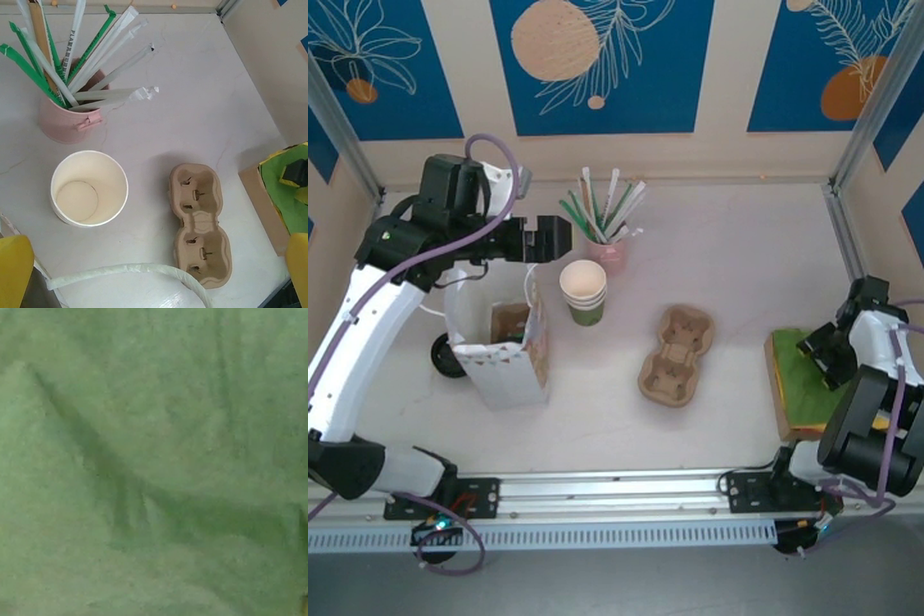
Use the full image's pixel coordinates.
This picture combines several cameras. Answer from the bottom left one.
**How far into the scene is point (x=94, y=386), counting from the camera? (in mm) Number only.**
68

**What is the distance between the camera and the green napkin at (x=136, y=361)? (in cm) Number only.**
6.7

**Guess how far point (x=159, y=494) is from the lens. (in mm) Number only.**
75

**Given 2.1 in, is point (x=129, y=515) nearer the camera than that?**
No.

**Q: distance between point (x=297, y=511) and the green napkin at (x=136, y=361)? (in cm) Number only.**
2.9

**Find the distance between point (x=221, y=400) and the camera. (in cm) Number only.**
6.8

